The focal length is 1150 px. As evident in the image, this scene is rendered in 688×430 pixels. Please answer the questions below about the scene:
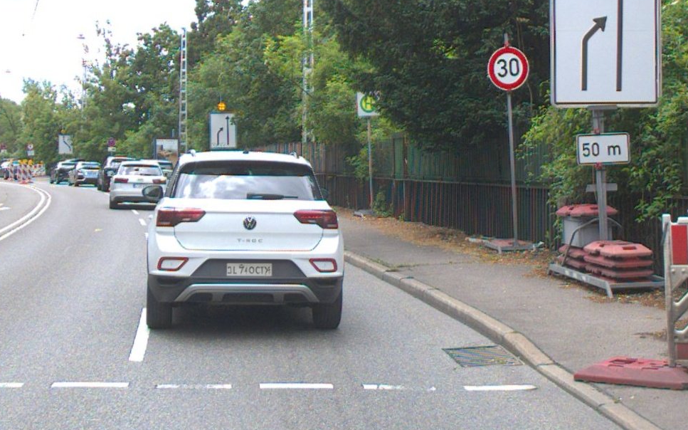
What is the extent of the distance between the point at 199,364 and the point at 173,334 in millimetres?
1433

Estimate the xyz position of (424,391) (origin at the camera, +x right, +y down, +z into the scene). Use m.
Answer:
(0.54, 1.13, 7.77)

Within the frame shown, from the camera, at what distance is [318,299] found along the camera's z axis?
952cm

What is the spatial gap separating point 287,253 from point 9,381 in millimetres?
2581

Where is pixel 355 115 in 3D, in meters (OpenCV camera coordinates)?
(0.30, -2.52, 30.41)

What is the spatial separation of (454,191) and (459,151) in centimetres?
84

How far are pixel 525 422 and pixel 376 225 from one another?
695 inches

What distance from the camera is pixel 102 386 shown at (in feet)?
24.9

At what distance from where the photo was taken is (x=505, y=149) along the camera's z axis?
19155 mm

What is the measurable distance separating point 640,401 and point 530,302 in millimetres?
4180

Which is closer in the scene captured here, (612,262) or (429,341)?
(429,341)

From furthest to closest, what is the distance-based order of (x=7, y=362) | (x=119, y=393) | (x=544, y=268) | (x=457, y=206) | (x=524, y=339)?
(x=457, y=206), (x=544, y=268), (x=524, y=339), (x=7, y=362), (x=119, y=393)

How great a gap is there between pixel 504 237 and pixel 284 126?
28185 mm

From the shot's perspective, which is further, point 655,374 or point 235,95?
point 235,95

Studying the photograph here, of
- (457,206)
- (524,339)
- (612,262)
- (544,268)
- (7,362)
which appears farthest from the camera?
(457,206)

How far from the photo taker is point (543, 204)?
1695 cm

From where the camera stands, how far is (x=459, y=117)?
19071 millimetres

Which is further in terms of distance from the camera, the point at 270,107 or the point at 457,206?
the point at 270,107

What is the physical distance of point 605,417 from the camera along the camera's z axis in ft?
23.2

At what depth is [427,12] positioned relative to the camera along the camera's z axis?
1746 cm

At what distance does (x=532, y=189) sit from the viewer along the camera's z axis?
17.7m

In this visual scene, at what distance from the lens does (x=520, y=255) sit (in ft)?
52.4

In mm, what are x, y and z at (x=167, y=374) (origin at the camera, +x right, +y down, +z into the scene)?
(-1253, 1076, 8205)
